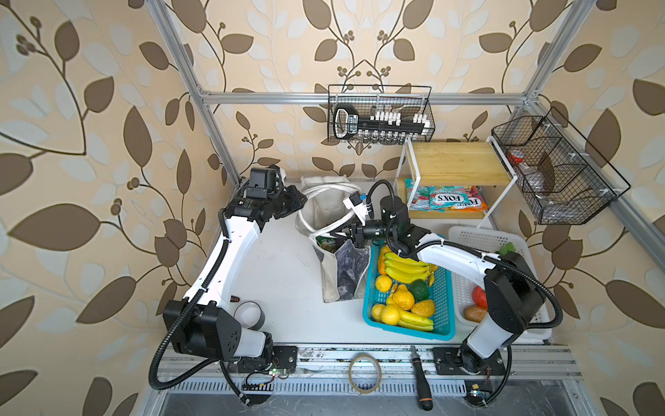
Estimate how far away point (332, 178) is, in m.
0.85
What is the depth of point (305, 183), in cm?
86.5
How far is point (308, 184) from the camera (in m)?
0.87
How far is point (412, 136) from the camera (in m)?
0.88
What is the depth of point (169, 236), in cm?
80.0
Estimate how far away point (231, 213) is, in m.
0.53
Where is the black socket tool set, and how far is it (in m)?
(375, 126), 0.867 m
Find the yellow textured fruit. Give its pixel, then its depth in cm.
(401, 295), 82.1 cm
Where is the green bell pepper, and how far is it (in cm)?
(419, 287), 83.3 cm
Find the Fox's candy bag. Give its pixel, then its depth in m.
(441, 198), 0.885 m
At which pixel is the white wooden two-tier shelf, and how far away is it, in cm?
(452, 164), 81.1 cm
